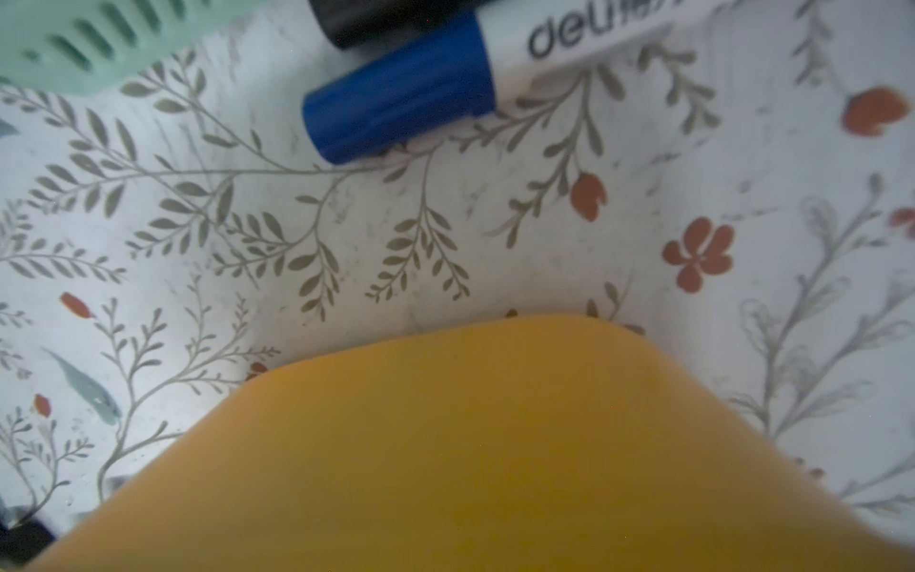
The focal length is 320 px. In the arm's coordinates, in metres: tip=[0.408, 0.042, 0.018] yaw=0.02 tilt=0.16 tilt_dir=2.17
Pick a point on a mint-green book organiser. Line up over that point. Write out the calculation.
Mint-green book organiser: at (71, 44)
Where the gripper would land: (448, 432)
Offset right in the picture ~ -0.076 m
Offset up in the picture ~ 0.100 m
Picture right, in the arm's axes = (cos(yaw), sin(yaw)) = (cos(0.02), sin(0.02)) = (1.000, 0.020)
Picture up, in the arm's axes = (-sin(yaw), cos(yaw)) = (-0.020, 1.000)
Move = offset right * picture right + offset up * picture up = -0.076 * (1.000, 0.020) + 0.100 * (-0.020, 1.000) = (-0.078, 0.098) m
Goal = tip + move = (0.408, 0.042) + (-0.078, 0.098) = (0.330, 0.140) m
Length of the move = sqrt((-0.078)**2 + 0.098**2) = 0.125 m
Already lined up (within 0.02 m)? 0.125 >= 0.02, so no
